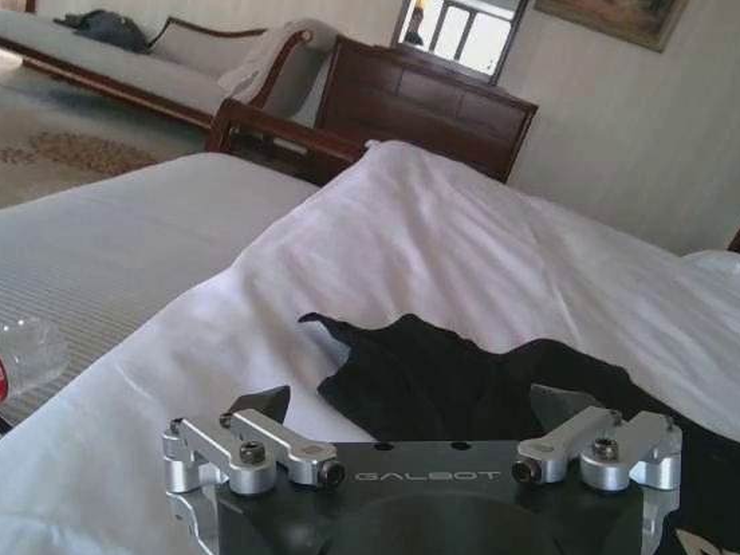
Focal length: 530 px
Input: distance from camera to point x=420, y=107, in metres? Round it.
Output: It's roughly 2.9m from the lens.
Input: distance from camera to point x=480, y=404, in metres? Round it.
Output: It's roughly 0.4m from the lens.
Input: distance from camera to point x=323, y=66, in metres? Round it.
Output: It's roughly 3.1m from the lens.
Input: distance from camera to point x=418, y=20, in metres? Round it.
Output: It's roughly 3.2m from the lens.
